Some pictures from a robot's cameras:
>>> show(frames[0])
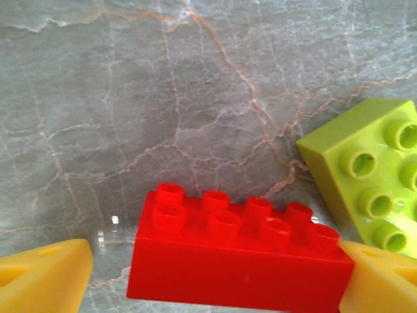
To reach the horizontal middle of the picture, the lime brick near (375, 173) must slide left.
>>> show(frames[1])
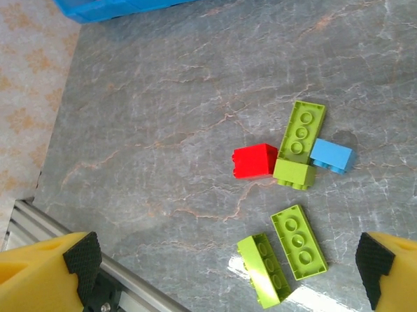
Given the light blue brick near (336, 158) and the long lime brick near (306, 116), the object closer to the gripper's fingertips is the light blue brick.
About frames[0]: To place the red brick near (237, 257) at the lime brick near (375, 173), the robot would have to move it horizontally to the right in the image.
